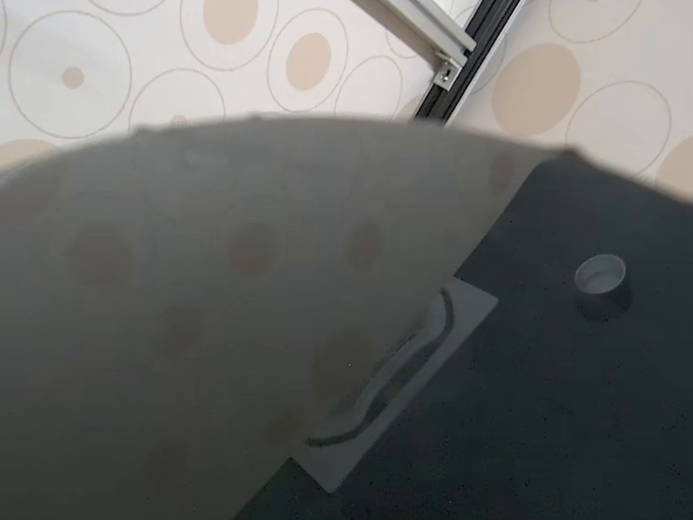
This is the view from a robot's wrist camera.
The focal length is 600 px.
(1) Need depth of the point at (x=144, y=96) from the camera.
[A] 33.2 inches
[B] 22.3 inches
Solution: [B] 22.3 inches
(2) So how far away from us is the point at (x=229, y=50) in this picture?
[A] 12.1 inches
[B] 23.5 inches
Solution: [B] 23.5 inches
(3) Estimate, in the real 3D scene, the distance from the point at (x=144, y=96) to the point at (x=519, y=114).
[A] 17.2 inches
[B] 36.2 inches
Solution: [A] 17.2 inches
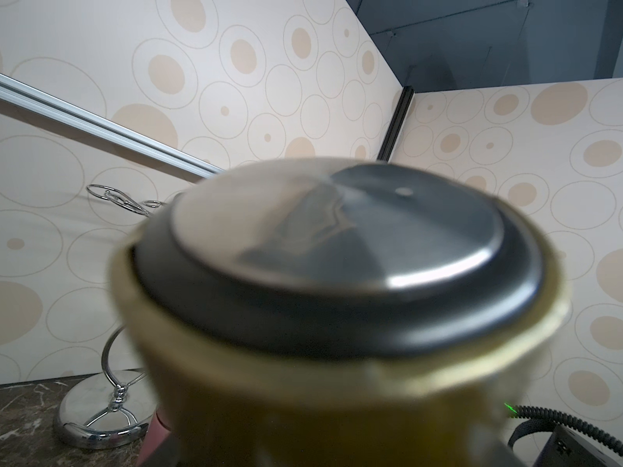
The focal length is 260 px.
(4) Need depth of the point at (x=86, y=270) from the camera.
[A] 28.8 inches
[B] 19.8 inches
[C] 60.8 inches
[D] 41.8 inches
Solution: [B] 19.8 inches
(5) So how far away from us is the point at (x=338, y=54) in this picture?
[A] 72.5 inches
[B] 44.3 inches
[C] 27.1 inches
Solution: [C] 27.1 inches
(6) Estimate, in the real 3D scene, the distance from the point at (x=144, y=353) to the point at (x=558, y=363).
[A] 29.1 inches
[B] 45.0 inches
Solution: [A] 29.1 inches
